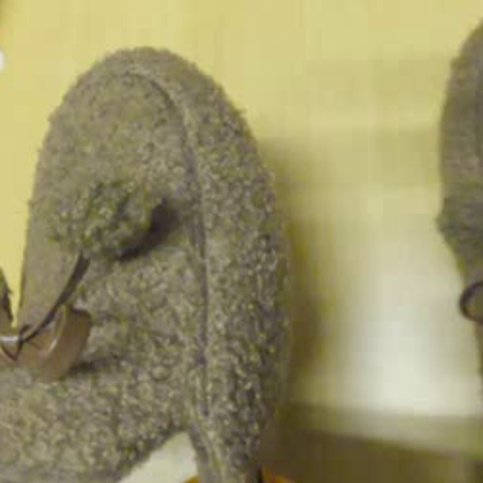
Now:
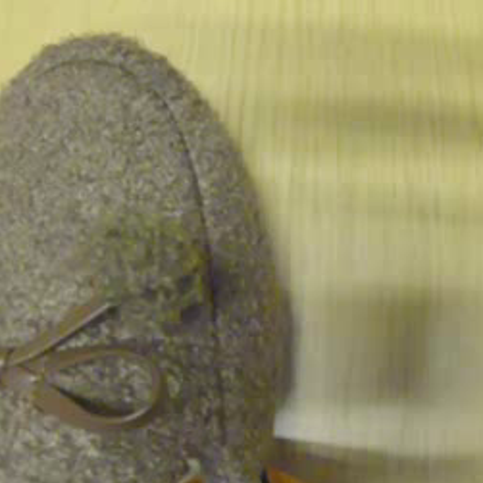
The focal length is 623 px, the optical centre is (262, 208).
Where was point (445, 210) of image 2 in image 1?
out of view
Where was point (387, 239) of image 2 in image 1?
out of view
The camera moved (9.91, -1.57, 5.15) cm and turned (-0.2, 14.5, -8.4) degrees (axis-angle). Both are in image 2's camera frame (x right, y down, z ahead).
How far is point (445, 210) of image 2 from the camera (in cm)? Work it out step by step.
Same point in image 1: out of view, so can't triangulate
Estimated depth ≈ 19.4 cm
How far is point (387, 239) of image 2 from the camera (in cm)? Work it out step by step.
Same point in image 1: out of view, so can't triangulate
Estimated depth ≈ 19.1 cm
